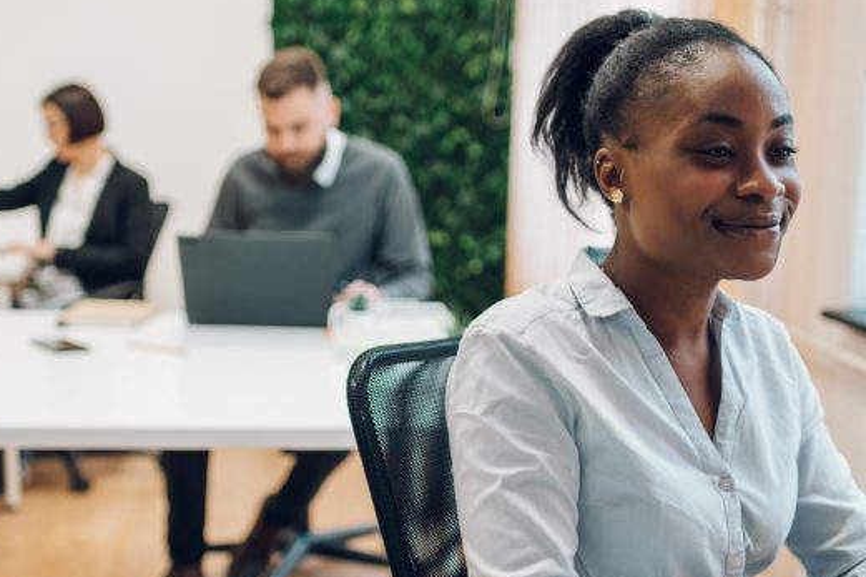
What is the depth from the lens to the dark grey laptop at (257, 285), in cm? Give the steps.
Edge pixels: (181, 279), (336, 279)
Real size parallel to the image plane ≈ 34.6 cm
Apparent size = 336 − 181 = 155 px
Focal length ≈ 1360 px
Depth = focal length × real size ÷ apparent size = 1360 × 34.6 ÷ 155 = 303.6 cm
